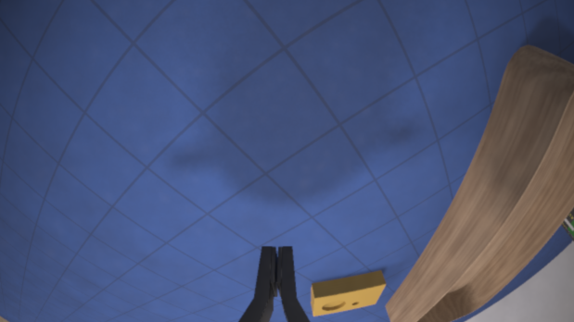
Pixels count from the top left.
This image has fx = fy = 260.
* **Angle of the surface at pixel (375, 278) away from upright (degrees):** 0
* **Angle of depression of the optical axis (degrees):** 55
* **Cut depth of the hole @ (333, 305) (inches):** 0.2
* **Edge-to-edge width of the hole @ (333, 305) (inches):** 1.1
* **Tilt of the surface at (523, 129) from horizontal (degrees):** 90
